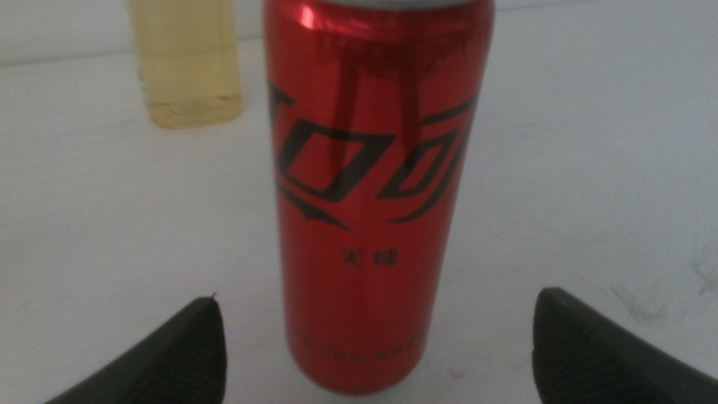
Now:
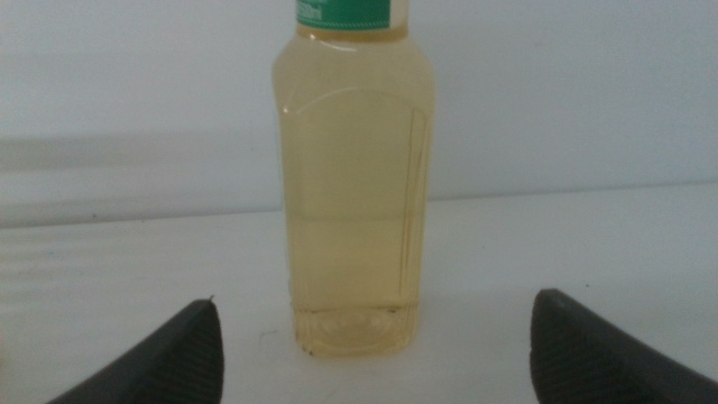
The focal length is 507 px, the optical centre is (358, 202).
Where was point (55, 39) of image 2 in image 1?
out of view
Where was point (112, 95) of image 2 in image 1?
out of view
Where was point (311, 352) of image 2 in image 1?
[160, 123]
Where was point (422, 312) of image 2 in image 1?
[245, 97]
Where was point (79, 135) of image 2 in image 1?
out of view
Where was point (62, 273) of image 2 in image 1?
out of view
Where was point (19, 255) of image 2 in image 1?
out of view
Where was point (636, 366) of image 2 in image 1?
on the gripper
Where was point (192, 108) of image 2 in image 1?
out of view
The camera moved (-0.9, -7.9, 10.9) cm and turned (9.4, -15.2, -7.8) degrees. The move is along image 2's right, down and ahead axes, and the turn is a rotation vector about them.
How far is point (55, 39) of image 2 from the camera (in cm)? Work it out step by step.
In image 1: out of view, so can't triangulate
Depth ~ 28.6 cm
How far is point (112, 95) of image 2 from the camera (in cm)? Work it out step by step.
In image 1: out of view, so can't triangulate
Depth ~ 30.6 cm
